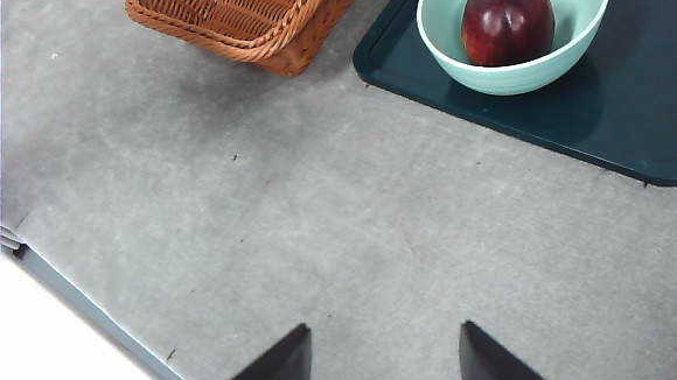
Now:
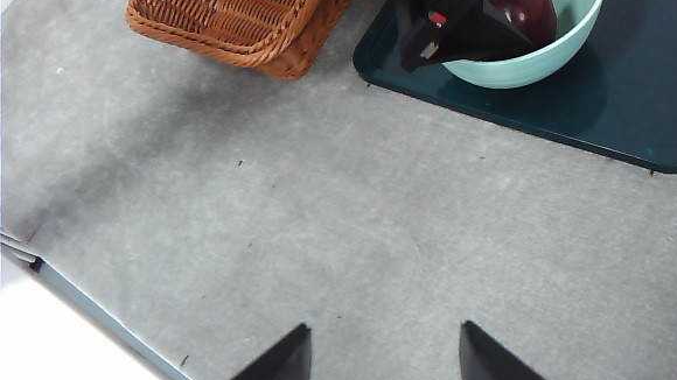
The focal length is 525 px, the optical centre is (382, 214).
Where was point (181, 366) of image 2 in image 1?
[167, 360]
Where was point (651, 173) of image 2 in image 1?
[645, 185]
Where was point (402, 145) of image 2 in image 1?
[398, 146]
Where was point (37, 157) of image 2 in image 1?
[28, 143]
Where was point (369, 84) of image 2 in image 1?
[368, 85]
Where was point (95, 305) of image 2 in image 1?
[81, 295]
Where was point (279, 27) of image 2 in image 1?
[280, 23]
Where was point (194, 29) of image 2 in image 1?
[193, 21]
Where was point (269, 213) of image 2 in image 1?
[262, 210]
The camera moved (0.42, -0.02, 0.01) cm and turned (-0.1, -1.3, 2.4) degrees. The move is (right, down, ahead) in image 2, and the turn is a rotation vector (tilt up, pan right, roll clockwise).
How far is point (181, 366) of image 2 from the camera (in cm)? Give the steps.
In image 1: (167, 360)
Lens distortion: small
With the camera's turn undone = (167, 360) rotated by (0.1, 1.3, -2.4) degrees = (187, 366)
Parallax in x = 187 - 181 = 6 px, too small to triangulate
Estimated depth ≈ 36.9 cm
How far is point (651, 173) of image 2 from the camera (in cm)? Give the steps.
In image 1: (645, 185)
Lens distortion: small
With the camera's turn undone = (645, 185) rotated by (0.1, 1.3, -2.4) degrees = (659, 172)
Parallax in x = 659 - 651 = 8 px, too small to triangulate
Estimated depth ≈ 31.6 cm
